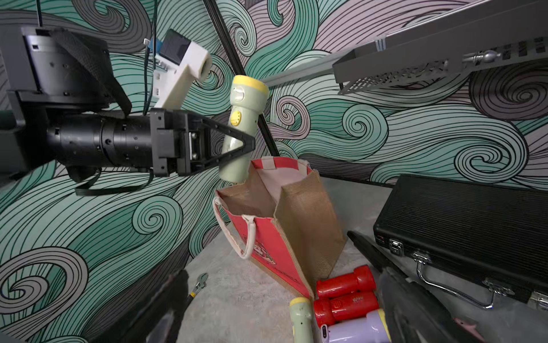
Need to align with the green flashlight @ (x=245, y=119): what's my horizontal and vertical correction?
That's 4.5 cm to the left and 3.3 cm up.
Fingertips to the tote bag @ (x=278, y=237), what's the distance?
I'd put it at 26.2 cm.
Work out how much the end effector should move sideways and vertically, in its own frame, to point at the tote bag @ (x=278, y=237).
The in-plane displacement from the gripper axis to the tote bag @ (x=278, y=237) amounts to 0.3 cm to the left and 17.1 cm down.
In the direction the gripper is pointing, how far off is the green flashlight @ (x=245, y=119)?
Roughly 18.0 cm ahead of the tips.
